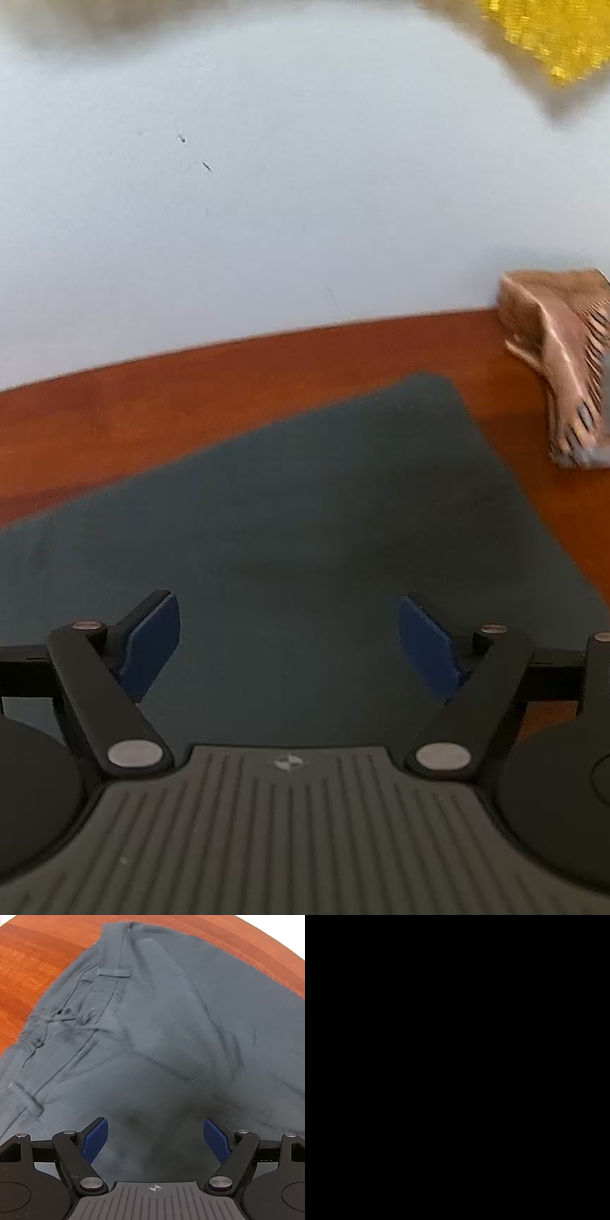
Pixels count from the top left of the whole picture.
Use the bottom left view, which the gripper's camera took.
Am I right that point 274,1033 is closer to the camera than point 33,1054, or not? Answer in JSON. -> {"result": false}
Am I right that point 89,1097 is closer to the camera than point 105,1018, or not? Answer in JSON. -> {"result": true}
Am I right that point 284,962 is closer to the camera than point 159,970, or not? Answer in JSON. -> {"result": false}
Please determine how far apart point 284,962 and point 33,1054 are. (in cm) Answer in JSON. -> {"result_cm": 50.8}
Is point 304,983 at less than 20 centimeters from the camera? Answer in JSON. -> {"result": false}
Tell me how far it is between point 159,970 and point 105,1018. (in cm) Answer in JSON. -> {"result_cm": 9.7}
